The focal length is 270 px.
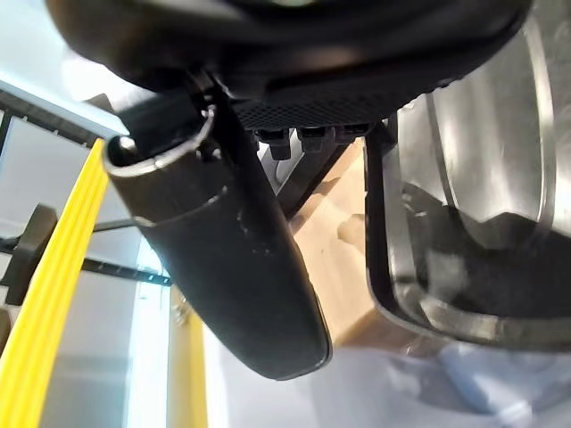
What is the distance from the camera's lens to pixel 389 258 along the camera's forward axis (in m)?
0.19

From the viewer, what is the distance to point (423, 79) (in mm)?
53

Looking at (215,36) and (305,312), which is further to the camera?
(305,312)

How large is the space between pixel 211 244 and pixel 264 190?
0.056 ft

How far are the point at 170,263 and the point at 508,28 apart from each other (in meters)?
0.08

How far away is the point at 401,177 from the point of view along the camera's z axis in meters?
0.21

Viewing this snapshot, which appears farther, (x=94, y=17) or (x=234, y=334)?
(x=234, y=334)

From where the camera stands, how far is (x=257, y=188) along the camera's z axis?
0.197 ft

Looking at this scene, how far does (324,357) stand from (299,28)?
89 millimetres

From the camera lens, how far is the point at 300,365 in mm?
87

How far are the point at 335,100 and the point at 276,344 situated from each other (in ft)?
0.22

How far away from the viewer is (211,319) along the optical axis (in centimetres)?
7.2

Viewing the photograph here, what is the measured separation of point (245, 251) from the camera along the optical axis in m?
0.06

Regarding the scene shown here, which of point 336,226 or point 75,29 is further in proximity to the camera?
point 336,226

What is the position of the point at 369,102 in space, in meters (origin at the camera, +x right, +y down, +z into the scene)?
(0.019, -0.027, 0.061)

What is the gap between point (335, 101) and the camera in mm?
61

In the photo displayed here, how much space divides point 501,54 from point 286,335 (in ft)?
0.76

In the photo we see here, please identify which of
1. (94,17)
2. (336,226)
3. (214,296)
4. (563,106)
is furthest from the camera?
(336,226)

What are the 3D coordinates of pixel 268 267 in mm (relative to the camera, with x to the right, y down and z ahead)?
(-4, 11, 67)

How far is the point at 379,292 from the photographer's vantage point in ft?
0.60

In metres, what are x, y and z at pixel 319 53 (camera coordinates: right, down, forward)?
(0.006, -0.030, 0.048)

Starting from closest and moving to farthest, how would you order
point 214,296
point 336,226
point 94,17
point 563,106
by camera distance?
1. point 94,17
2. point 214,296
3. point 563,106
4. point 336,226

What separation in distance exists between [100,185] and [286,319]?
0.66m
